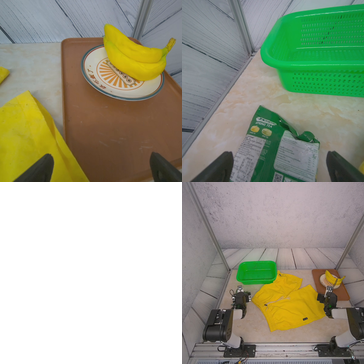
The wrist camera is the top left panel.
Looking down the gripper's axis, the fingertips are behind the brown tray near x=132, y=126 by 7.6cm.
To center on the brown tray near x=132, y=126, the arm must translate right.
